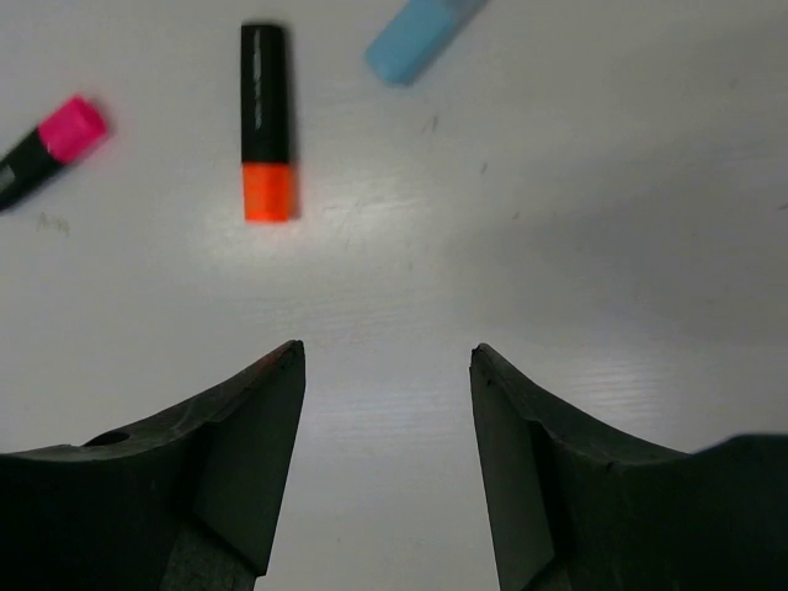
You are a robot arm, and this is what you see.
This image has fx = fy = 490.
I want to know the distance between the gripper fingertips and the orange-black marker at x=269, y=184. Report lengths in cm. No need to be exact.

16

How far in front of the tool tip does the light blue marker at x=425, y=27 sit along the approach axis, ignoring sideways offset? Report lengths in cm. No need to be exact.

16

